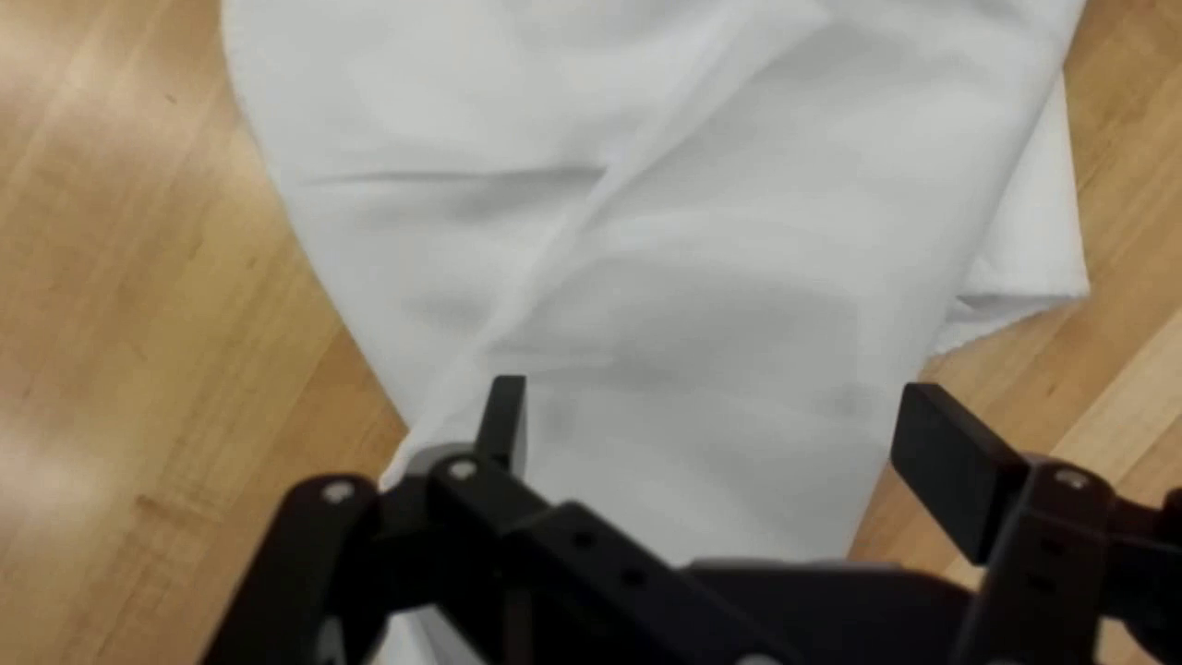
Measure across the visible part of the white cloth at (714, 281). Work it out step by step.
Actual size ≈ 20.8 cm
Endpoints: (320, 281), (1086, 281)
Apparent size = 1086 − 320 = 766 px
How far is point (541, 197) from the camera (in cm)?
17.5
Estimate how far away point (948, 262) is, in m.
0.170
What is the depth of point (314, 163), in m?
0.177
